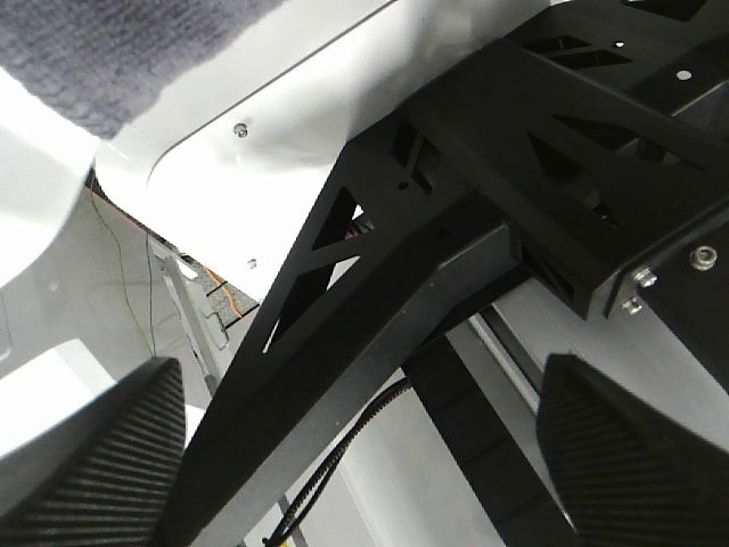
What depth does the camera see the surface at (16,215) at, in cm? 11.3 centimeters
Can you estimate how far the surface at (456,32) is from the surface at (343,146), in cm? 11.0 centimeters
Judging from the image, how far is the surface at (223,245) from the surface at (16,215), in cm? 34.5 centimeters
